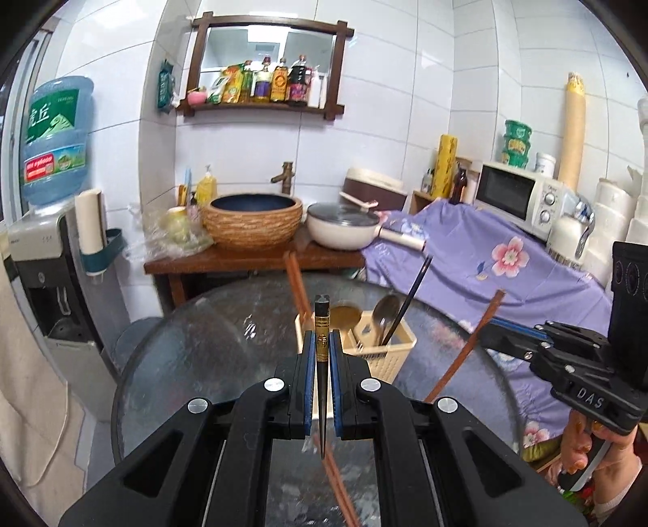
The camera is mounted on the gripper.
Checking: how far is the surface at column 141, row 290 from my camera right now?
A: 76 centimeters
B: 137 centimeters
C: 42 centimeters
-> A: 76 centimeters
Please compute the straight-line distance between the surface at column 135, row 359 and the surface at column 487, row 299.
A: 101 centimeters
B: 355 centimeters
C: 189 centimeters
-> A: 101 centimeters
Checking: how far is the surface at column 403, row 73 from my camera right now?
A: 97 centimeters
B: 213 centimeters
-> A: 97 centimeters
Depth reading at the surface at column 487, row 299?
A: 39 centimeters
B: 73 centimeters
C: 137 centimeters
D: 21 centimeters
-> B: 73 centimeters
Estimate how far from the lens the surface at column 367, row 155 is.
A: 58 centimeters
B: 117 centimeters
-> B: 117 centimeters
